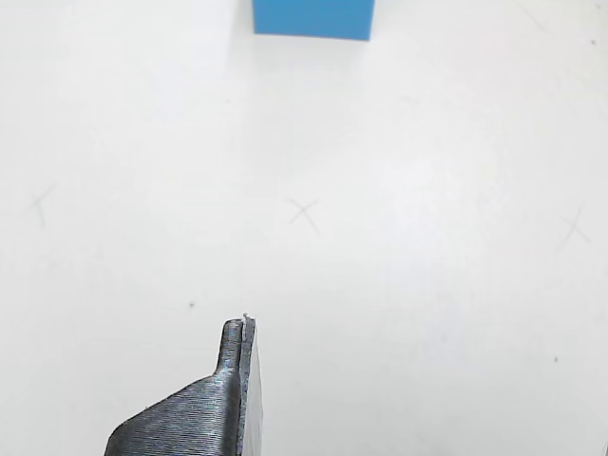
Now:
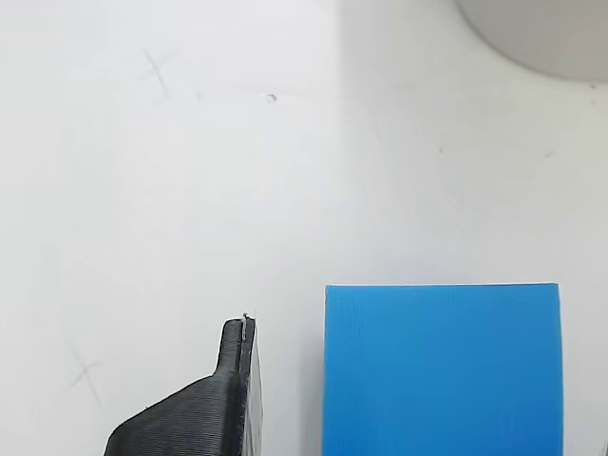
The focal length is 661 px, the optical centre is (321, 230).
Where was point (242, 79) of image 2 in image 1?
out of view
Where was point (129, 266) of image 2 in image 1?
out of view
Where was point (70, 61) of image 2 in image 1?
out of view
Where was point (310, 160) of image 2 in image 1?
out of view
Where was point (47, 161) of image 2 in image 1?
out of view
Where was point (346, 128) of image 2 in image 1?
out of view
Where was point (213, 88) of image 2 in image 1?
out of view
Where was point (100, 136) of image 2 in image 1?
out of view
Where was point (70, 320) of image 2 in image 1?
out of view
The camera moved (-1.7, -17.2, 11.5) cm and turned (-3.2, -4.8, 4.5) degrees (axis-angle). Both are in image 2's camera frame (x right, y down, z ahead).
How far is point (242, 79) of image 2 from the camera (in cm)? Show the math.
Match in image 1: out of view, so can't triangulate
Depth by eye ≈ 21.2 cm
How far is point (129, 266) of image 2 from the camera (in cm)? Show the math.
Match in image 1: out of view, so can't triangulate
Depth by eye ≈ 19.2 cm
